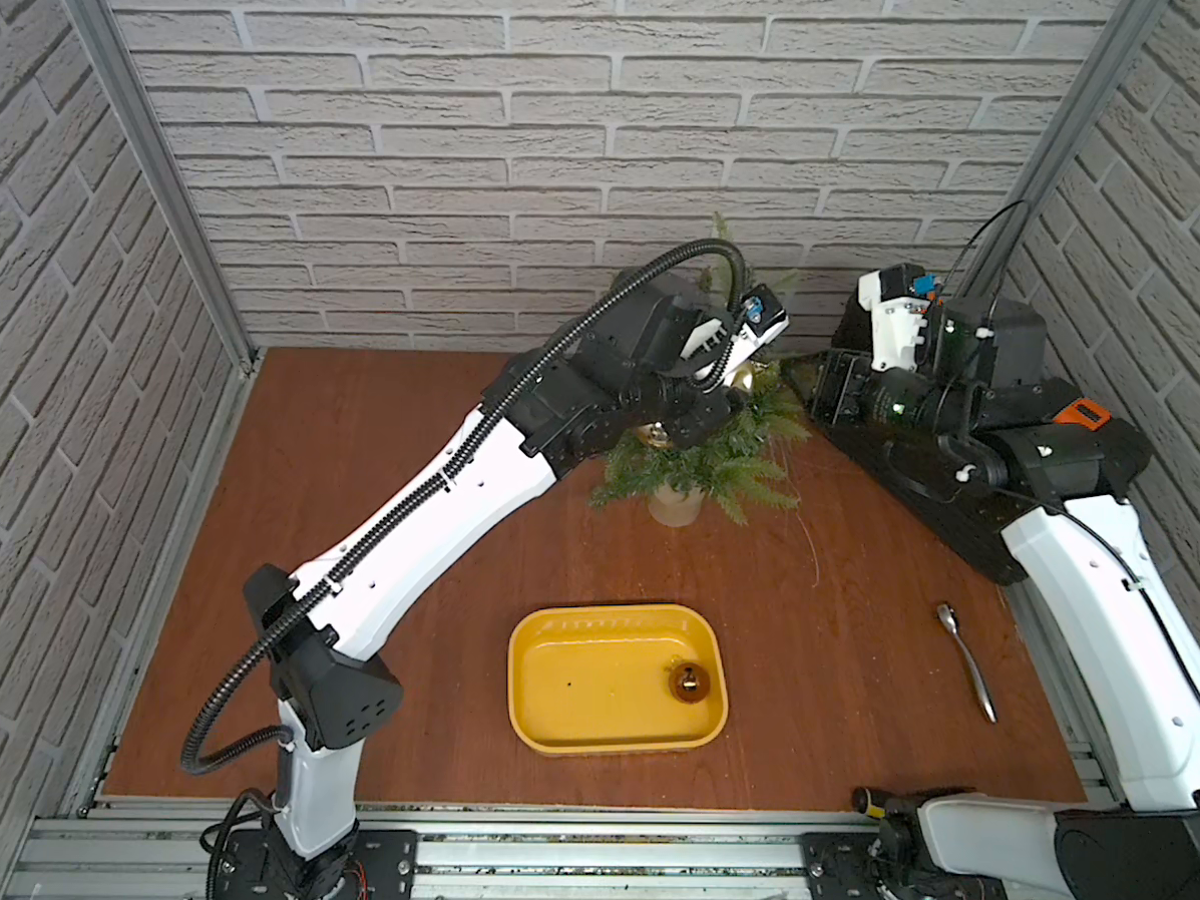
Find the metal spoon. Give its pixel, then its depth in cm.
(948, 614), 92.2 cm
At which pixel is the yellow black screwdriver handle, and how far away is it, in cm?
(873, 803), 78.0 cm
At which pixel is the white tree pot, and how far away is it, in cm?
(669, 510), 100.3 cm
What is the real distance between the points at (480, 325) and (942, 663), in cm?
83.4
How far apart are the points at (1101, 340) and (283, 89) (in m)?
1.069
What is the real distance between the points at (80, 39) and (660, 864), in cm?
112.7
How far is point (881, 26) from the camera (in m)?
0.862
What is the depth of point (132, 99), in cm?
90.3
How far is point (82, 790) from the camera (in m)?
0.848
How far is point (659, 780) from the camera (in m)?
0.818
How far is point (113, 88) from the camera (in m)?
0.881
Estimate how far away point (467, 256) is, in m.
1.120
